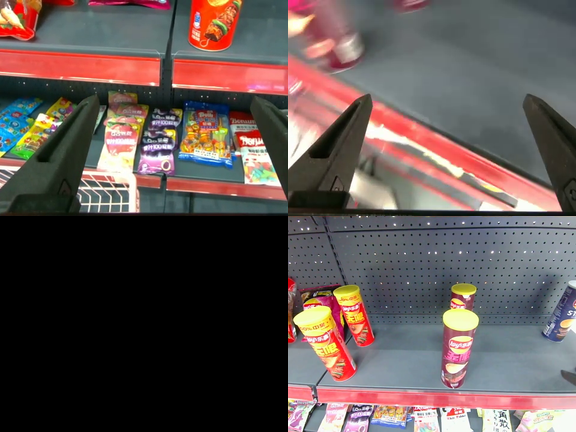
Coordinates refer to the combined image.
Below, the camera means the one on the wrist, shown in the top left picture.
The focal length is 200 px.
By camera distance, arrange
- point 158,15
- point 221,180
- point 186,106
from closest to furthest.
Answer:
point 158,15
point 221,180
point 186,106

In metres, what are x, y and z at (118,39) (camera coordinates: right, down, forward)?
(-0.038, -0.107, 0.313)

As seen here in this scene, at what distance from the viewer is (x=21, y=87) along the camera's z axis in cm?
87.2

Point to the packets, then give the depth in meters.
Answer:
(203, 132), 0.620 meters

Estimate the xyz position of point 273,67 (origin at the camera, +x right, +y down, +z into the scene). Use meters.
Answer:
(0.174, -0.054, 0.247)

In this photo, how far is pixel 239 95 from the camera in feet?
2.27

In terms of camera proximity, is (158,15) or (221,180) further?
(221,180)

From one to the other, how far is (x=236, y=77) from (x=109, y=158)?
462 millimetres

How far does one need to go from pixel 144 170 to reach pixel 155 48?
15.68 inches

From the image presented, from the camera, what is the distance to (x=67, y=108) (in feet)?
2.58

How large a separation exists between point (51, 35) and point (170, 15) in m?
0.21

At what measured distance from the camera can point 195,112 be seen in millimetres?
675

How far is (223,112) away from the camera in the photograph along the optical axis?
26.66 inches

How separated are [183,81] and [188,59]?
3.1cm

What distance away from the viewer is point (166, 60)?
0.935 ft

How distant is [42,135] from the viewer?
0.71 m

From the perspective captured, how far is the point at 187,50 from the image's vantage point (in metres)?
0.28
